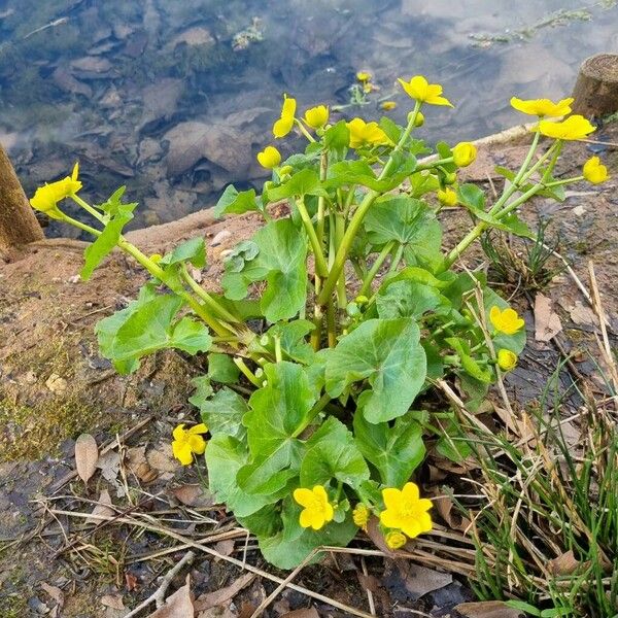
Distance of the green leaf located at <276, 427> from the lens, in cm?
65.6
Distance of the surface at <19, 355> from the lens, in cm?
86.8
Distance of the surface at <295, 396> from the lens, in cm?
65.4
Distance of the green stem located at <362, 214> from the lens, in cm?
72.0
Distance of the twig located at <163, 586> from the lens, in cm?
68.7
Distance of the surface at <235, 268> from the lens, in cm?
73.7
